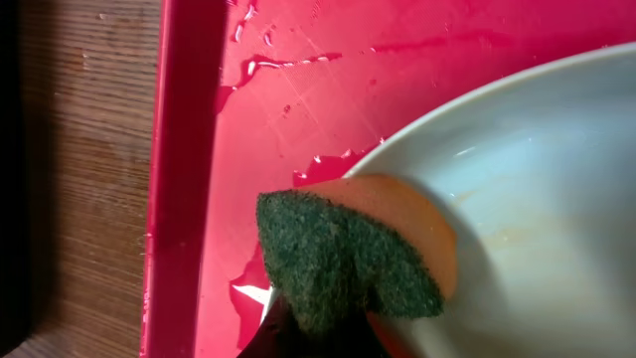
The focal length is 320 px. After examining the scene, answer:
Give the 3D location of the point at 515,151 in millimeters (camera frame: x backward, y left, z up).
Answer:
(-83, -51, 7)

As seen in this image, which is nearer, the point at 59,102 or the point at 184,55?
the point at 184,55

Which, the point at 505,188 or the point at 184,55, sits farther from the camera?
the point at 184,55

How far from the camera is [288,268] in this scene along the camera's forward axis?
0.075 meters

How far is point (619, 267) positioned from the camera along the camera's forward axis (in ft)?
0.264

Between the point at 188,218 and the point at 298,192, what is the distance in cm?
6.1

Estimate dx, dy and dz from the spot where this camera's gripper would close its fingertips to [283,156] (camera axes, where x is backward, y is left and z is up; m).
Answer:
(-0.016, 0.011, 0.042)

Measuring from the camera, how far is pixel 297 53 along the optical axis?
105 mm

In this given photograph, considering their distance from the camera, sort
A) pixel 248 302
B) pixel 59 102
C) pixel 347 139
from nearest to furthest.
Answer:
1. pixel 347 139
2. pixel 248 302
3. pixel 59 102

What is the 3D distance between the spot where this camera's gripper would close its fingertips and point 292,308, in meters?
0.024

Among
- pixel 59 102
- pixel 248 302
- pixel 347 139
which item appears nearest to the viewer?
pixel 347 139

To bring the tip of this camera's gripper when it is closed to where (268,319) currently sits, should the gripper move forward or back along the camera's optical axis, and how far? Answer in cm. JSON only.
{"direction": "back", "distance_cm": 2.7}

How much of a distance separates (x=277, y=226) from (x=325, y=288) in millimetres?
18

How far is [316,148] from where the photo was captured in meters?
0.107

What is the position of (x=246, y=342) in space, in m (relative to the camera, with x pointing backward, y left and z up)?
(-0.127, 0.028, -0.064)

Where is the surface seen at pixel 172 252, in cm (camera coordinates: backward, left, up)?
(-12.0, 5.4, -2.7)

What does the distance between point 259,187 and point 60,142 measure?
4.32 inches

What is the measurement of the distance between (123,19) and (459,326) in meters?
0.166

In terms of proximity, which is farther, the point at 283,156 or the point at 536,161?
the point at 283,156

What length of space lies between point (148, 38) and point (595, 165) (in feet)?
0.501

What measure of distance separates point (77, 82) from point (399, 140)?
0.146 m

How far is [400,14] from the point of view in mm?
93

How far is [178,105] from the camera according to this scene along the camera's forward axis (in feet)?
0.359

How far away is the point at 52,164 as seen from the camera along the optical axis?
0.156 meters

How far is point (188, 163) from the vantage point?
116 mm

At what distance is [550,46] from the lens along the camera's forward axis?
82 mm

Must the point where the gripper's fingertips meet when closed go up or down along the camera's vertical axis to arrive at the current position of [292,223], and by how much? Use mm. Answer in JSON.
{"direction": "up", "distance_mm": 24}
